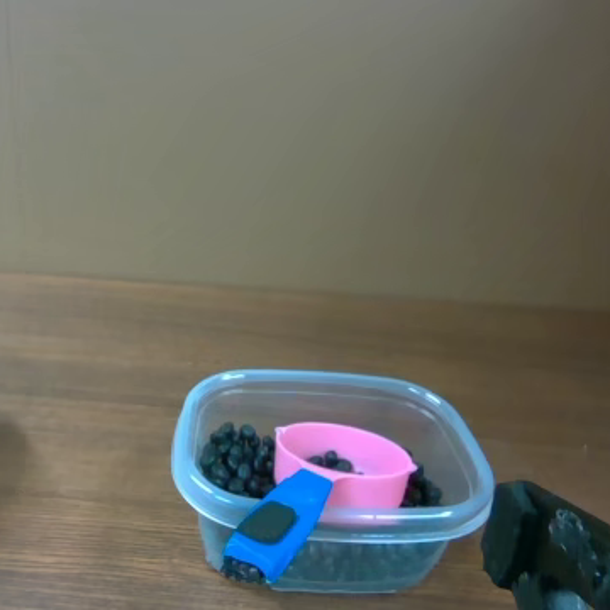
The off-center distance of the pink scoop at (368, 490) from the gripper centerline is 6 cm right.
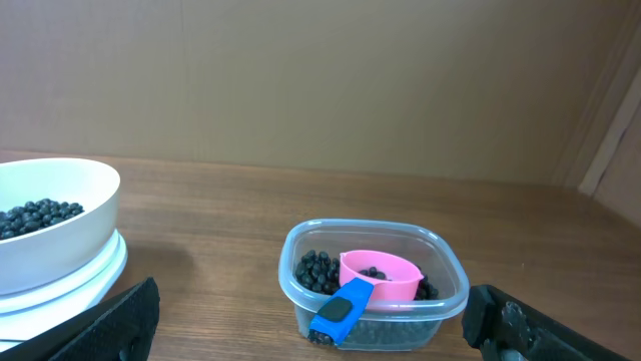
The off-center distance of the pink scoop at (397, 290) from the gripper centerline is 6 cm right.
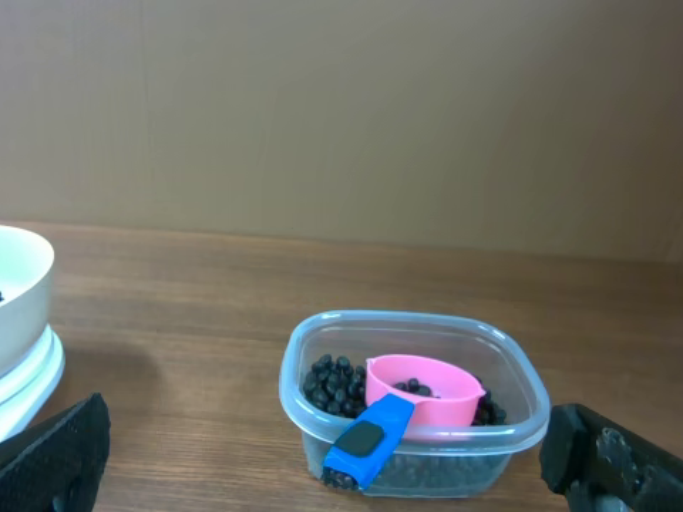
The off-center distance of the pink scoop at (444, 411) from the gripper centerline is 6 cm right.
